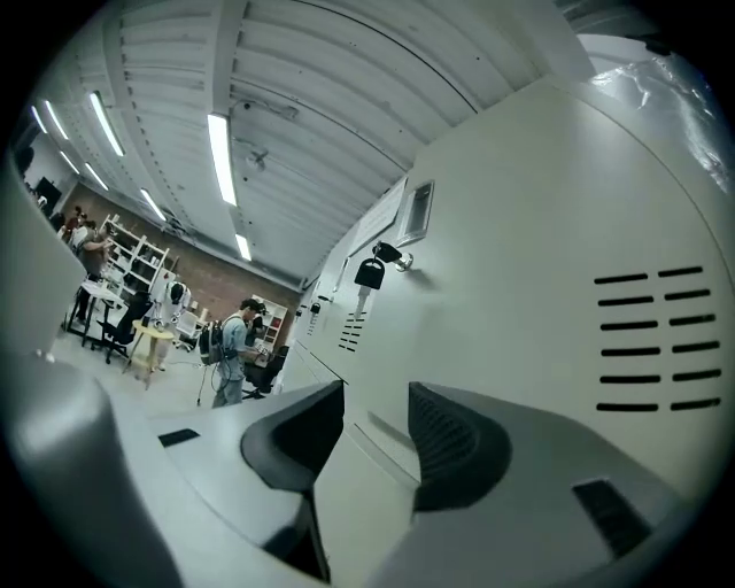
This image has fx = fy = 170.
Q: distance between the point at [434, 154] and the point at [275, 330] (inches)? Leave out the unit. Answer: 199.8
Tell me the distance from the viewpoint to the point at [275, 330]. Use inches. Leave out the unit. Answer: 172.7
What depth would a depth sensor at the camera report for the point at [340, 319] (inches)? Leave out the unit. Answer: 13.0
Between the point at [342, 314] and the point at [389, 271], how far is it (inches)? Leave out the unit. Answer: 5.4
